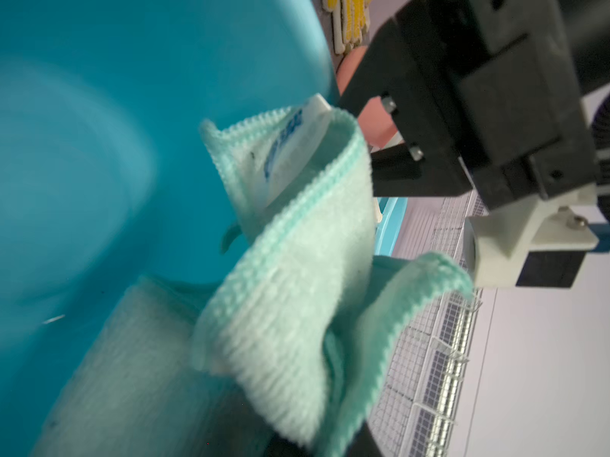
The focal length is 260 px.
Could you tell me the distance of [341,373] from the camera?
0.07 meters

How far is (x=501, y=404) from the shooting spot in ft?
1.77

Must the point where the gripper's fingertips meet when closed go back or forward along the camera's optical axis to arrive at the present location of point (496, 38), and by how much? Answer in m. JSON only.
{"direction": "back", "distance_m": 0.027}

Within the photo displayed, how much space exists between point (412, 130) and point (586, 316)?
0.78 m

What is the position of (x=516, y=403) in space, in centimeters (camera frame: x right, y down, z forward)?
(45.5, 34.9, 53.5)

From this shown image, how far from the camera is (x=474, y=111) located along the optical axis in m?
0.08

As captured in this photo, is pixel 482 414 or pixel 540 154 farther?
pixel 482 414

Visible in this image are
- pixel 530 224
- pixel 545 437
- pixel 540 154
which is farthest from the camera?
pixel 545 437

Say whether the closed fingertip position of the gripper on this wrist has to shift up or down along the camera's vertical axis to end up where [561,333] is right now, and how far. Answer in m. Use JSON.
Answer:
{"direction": "down", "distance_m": 0.173}

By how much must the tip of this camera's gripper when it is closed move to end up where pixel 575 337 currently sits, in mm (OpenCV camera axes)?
(592, 176, 450)

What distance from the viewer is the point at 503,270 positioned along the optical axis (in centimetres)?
12.6

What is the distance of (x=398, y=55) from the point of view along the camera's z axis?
9.1 centimetres

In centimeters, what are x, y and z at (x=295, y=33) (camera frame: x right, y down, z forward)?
(-0.3, -6.8, 9.5)

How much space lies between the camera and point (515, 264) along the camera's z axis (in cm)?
12.3

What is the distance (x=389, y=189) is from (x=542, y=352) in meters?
0.71

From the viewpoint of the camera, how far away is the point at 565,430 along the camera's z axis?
49.3cm

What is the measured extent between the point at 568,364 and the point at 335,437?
76.6 centimetres

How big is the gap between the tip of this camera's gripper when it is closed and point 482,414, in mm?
671

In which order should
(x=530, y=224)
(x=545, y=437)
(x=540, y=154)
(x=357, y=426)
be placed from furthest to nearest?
(x=545, y=437) > (x=530, y=224) > (x=540, y=154) > (x=357, y=426)

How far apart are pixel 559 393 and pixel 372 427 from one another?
0.40 metres

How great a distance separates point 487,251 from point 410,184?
0.173ft

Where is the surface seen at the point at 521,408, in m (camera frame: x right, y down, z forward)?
(0.460, 0.355, 0.528)

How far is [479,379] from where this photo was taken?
57.1cm

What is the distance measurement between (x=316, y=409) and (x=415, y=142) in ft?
0.32

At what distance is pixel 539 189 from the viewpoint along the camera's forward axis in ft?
0.30

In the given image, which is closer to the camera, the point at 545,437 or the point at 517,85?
the point at 517,85

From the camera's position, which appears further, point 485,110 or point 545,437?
point 545,437
